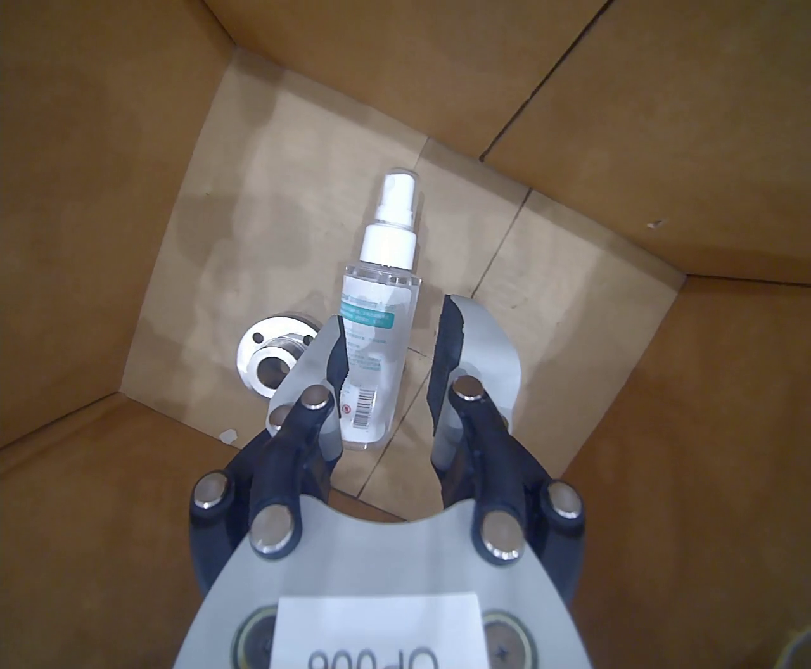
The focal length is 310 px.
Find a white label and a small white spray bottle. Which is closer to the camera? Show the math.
White label: at (432, 630), depth: about 4.4 cm
Small white spray bottle: at (378, 298), depth: about 13.7 cm
Compare the depths: 4.4 < 13.7
Answer: white label
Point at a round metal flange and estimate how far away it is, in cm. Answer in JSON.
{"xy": [271, 344], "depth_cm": 16.3}
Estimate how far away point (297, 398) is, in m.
0.089
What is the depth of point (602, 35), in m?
0.065
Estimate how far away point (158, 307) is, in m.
0.184
